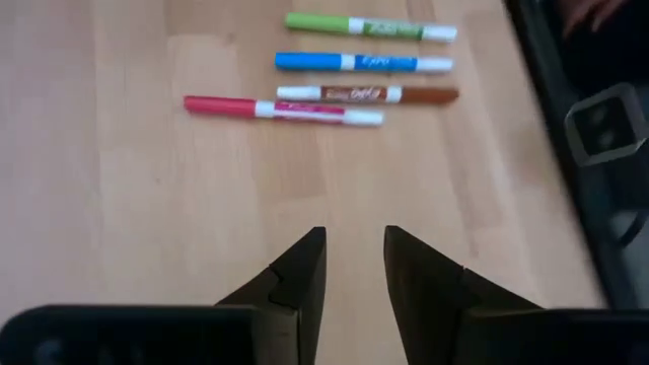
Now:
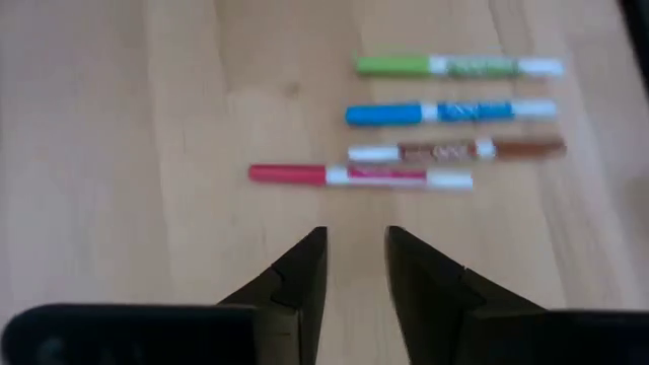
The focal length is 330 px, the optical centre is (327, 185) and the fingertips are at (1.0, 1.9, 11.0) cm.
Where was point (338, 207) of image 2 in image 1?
[266, 137]
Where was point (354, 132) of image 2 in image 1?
[282, 75]
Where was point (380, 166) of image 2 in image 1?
[304, 103]
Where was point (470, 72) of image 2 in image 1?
[383, 31]
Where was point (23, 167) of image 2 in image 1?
out of view
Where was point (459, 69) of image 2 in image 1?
[374, 28]
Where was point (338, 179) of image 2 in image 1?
[265, 113]
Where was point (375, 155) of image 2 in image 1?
[300, 93]
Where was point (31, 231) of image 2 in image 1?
out of view
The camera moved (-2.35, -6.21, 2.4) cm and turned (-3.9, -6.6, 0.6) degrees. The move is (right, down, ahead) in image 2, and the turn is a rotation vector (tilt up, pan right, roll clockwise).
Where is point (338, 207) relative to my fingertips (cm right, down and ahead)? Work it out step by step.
Same point in image 1: (266, 137)
Lens distortion: small
Without the rotation = (266, 137) rotated by (3.9, 6.6, -0.6) degrees = (304, 115)
Shift in y = 115 - 207 = -92 px
Pixels from centre = 115 - 185 = -70 px
Depth = (focal length * move down - pixels from centre * move ahead) / shift = (330 * (-6.21) - (-70) * 2.4) / (-92) = (-2049.3 - (-168)) / (-92) = -1881.3 / (-92) = 20.4 cm
Right of the camera = (x - centre x) * depth / focal length = (338 - 327) * 20.4 / 330 = 0.7 cm
Down from the camera = (y - centre y) * depth / focal length = (207 - 185) * 20.4 / 330 = 1.4 cm
From the fingertips = (right, down, depth) - fingertips = (0.7, 1.4, 20.4) - (1.0, 1.9, 11.0) = (-0.3, -0.5, 9.4) cm
If I closed now, would that point be between the fingertips? no
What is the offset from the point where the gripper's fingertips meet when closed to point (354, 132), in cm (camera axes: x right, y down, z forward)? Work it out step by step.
Same point in image 1: (282, 75)
Lens distortion: small
Without the rotation = (282, 75) rotated by (3.9, 6.6, -0.6) degrees = (318, 51)
Shift in y = 51 - 132 = -81 px
Pixels from centre = 51 - 185 = -134 px
Depth = (focal length * move down - pixels from centre * move ahead) / shift = (330 * (-6.21) - (-134) * 2.4) / (-81) = (-2049.3 - (-321.6)) / (-81) = -1727.7 / (-81) = 21.3 cm
Right of the camera = (x - centre x) * depth / focal length = (354 - 327) * 21.3 / 330 = 1.7 cm
Down from the camera = (y - centre y) * depth / focal length = (132 - 185) * 21.3 / 330 = -3.4 cm
From the fingertips = (right, down, depth) - fingertips = (1.7, -3.4, 21.3) - (1.0, 1.9, 11.0) = (0.7, -5.3, 10.3) cm
If I closed now, would that point be between the fingertips? no
